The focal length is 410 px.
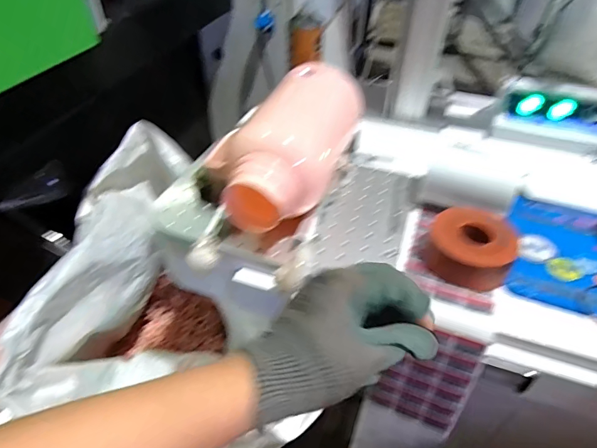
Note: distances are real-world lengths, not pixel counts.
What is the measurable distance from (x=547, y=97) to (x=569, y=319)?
426 mm

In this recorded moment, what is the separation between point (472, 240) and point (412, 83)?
1.140 ft

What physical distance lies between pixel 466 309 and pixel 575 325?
0.111 m

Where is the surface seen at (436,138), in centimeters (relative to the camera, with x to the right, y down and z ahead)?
(23.0, -14.3, 68.3)

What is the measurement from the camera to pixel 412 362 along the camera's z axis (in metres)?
0.476

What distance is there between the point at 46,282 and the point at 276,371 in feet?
1.749

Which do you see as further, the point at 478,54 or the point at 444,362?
the point at 478,54

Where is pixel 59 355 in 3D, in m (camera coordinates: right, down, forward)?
(-0.391, 0.216, 0.670)

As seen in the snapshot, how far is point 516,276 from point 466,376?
0.431 ft

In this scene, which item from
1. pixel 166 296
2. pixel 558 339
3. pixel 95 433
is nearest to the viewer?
pixel 95 433

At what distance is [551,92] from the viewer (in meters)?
0.696

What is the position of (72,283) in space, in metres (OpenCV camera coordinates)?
(-0.366, 0.097, 0.660)

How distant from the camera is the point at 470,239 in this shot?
1.538 ft

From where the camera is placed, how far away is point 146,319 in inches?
40.46

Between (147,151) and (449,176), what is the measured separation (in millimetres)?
702

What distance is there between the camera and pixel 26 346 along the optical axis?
58.6cm

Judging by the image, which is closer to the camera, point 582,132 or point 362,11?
point 582,132

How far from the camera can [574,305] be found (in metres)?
0.455

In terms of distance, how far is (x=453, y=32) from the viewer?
6.082 ft

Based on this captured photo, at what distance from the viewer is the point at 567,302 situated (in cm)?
45.8

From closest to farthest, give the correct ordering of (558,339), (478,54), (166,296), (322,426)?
1. (558,339)
2. (322,426)
3. (166,296)
4. (478,54)

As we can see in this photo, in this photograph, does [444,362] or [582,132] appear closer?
[444,362]

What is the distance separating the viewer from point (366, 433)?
560mm
